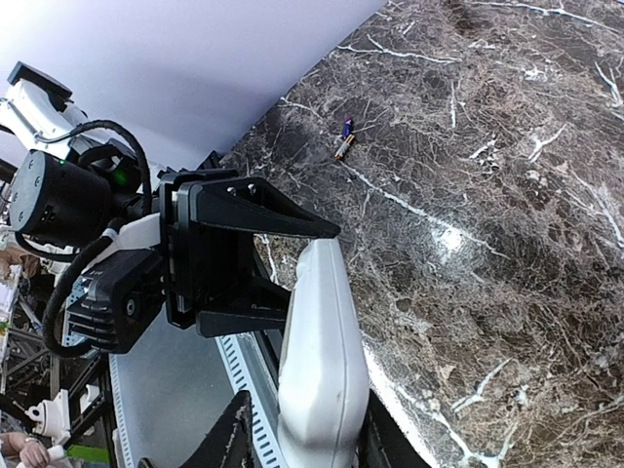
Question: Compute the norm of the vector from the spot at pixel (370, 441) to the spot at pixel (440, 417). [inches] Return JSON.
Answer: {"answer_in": 10.0}

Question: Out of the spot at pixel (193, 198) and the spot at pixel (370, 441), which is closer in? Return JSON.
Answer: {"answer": "spot at pixel (370, 441)"}

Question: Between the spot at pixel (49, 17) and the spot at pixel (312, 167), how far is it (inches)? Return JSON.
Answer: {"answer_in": 22.8}

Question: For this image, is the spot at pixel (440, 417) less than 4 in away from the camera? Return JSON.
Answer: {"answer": false}

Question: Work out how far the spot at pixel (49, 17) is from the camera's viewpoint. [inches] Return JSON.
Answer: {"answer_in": 15.7}

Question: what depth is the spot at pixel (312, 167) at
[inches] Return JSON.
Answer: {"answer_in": 20.0}

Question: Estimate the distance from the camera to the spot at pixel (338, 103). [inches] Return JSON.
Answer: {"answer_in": 20.9}

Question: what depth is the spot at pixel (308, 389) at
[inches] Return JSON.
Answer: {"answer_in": 2.9}

